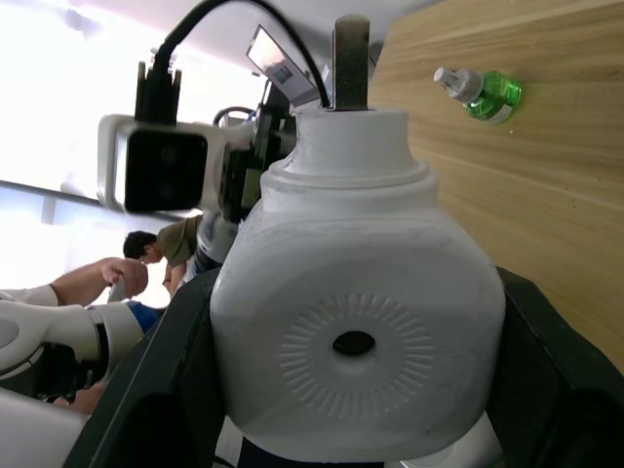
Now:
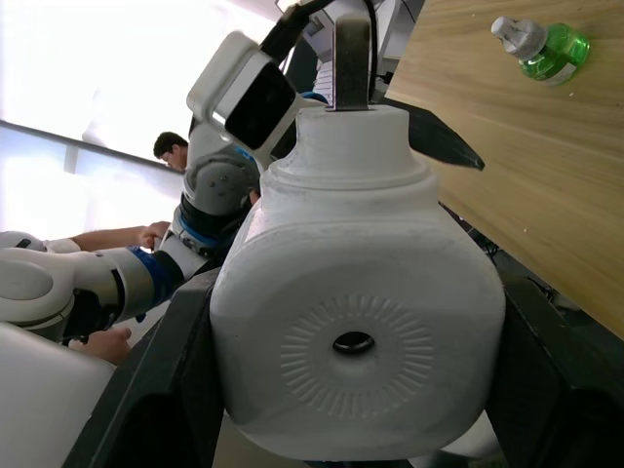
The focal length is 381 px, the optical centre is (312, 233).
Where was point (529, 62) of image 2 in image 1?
[472, 105]
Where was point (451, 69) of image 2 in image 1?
[409, 111]
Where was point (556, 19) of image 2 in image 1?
[492, 66]
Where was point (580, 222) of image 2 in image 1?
[529, 247]
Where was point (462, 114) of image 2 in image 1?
[421, 152]
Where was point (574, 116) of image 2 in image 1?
[515, 151]
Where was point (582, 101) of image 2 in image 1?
[520, 138]
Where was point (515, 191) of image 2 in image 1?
[471, 221]
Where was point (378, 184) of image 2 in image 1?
moved
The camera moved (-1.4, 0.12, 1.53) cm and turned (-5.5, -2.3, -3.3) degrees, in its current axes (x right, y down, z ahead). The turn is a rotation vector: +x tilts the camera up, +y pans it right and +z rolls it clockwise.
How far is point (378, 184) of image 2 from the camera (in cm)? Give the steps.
Match in image 1: it moved, so can't triangulate
Estimated depth ≈ 6.9 cm
